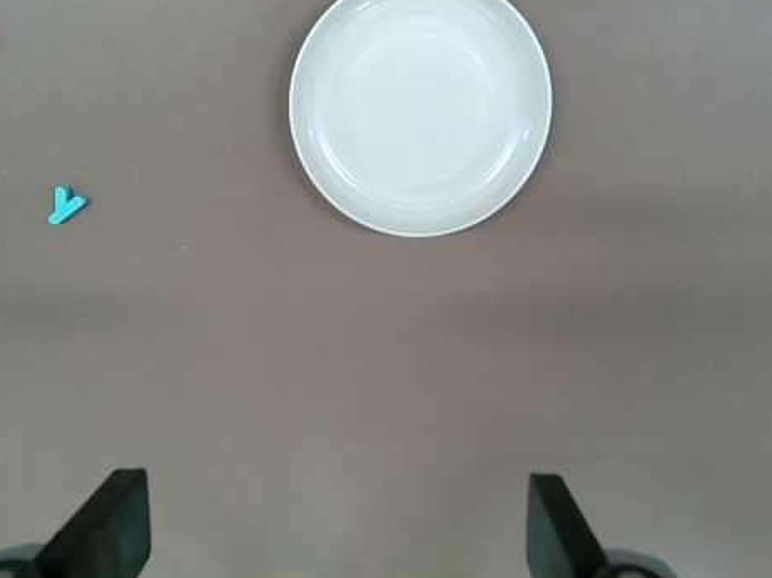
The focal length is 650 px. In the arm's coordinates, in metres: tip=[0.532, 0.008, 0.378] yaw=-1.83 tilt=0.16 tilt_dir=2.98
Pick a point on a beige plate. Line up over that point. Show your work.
Beige plate: at (420, 101)
Spot straight below the gripper: (361, 202)
Gap right in the picture: about 0.047 m
Gap up in the picture: about 0.078 m
Picture right, in the arm's axes = (cos(yaw), sin(yaw)) = (cos(-1.83), sin(-1.83)) = (-0.256, -0.967)
Picture up, in the arm's axes = (-sin(yaw), cos(yaw)) = (0.967, -0.256)
Move = gap right * picture right + gap up * picture up = 0.047 * (-0.256, -0.967) + 0.078 * (0.967, -0.256) = (0.063, -0.065) m
Target = tip + move = (0.532, 0.008) + (0.063, -0.065) = (0.595, -0.057) m
Distance to move = sqrt(0.063^2 + (-0.065)^2) = 0.091 m
Lined up already (within 0.02 m)? 0.091 >= 0.02, so no
